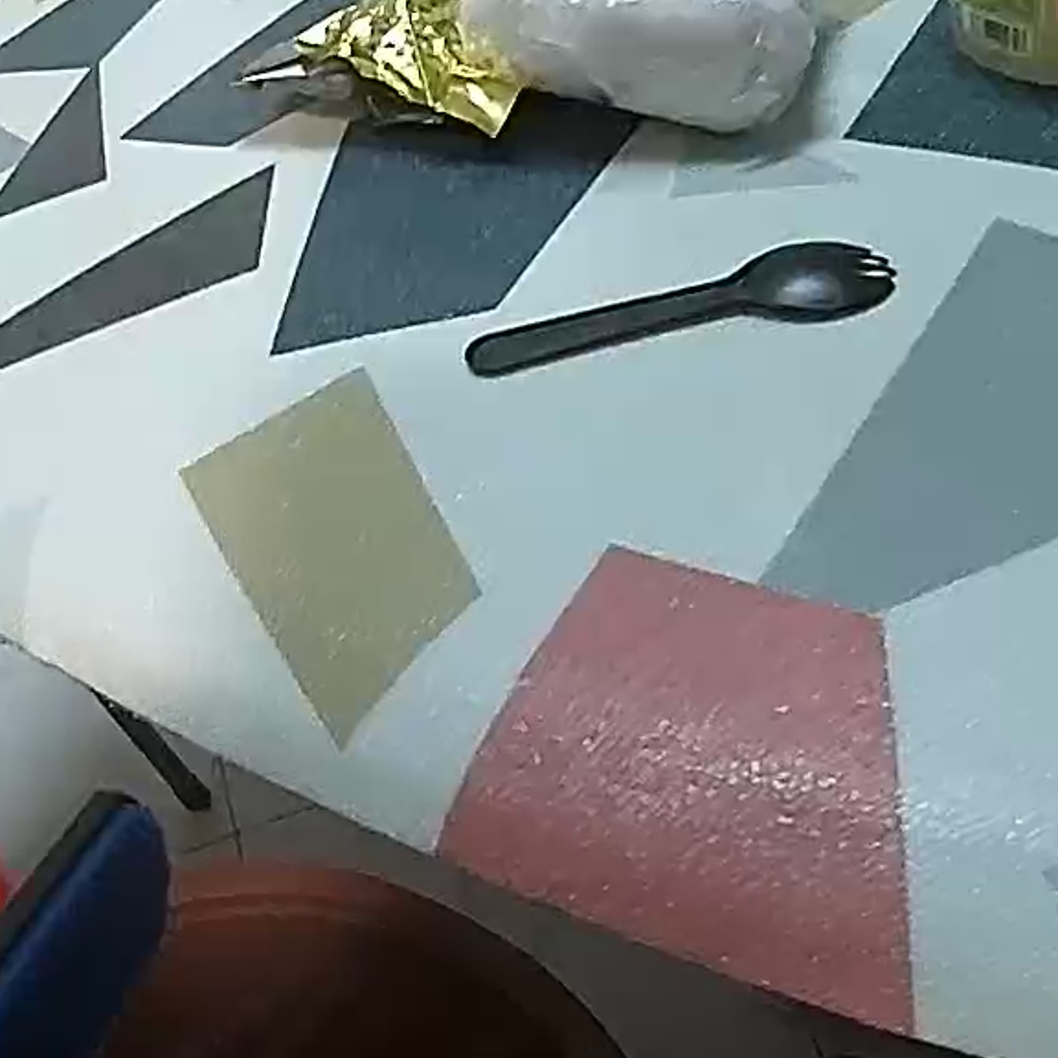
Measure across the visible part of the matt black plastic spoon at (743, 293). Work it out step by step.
Real size ≈ 10.4 cm
Opposite edges: (470, 341), (894, 268)
Apparent size = √((894 − 470)² + (341 − 268)²) = 430 px
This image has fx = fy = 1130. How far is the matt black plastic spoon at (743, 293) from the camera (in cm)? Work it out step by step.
Depth = focal length × real size ÷ apparent size = 1130 × 10.4 ÷ 430 = 27.3 cm
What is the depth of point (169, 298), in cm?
30.5
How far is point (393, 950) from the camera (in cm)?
34.9
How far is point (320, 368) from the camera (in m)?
0.271
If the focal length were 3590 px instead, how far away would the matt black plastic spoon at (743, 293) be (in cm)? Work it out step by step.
Depth = focal length × real size ÷ apparent size = 3590 × 10.4 ÷ 430 = 86.8 cm
